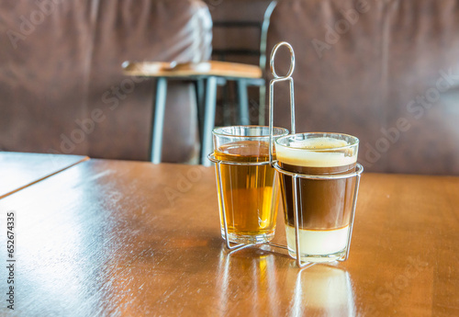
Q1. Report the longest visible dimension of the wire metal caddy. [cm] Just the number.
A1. 17.4

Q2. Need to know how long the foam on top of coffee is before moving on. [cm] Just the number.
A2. 6.2

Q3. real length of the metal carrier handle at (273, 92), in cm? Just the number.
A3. 10.1

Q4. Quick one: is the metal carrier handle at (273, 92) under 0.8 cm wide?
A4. no

